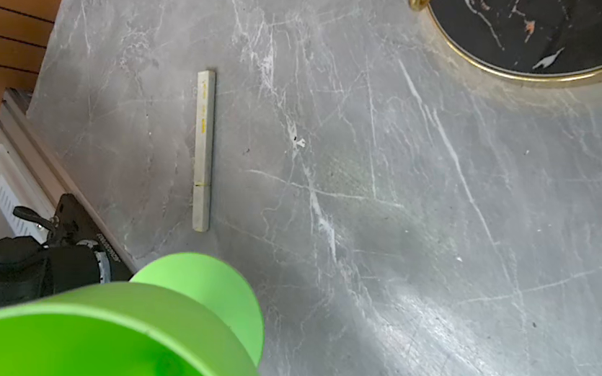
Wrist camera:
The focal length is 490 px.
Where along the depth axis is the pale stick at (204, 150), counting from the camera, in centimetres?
Around 42 centimetres
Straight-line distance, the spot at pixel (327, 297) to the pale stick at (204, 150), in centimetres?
Around 16 centimetres
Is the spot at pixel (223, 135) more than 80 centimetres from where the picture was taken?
No
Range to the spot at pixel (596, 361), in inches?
Around 10 inches
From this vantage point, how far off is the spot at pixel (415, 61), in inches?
Around 12 inches
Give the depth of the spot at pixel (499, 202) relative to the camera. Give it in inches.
Around 11 inches
